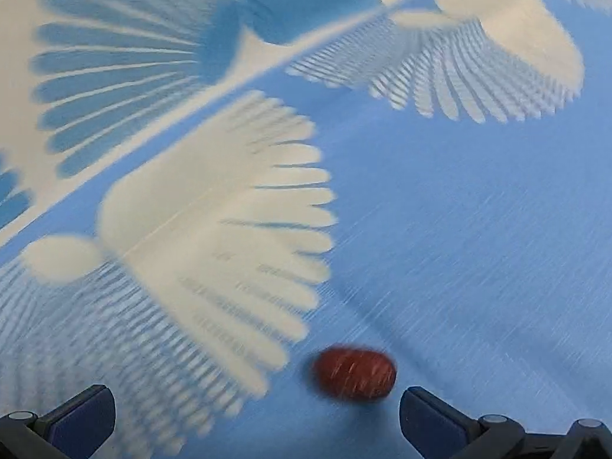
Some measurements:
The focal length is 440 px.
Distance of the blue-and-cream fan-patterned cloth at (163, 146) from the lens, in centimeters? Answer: Somewhere near 25.3 cm.
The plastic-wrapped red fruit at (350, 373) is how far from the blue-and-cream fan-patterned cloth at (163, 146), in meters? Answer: Looks like 0.173 m.
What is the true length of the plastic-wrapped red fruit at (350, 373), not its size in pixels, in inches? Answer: I'd put the plastic-wrapped red fruit at (350, 373) at 1.3 in.
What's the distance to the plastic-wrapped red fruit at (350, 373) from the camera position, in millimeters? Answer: It's 170 mm away.
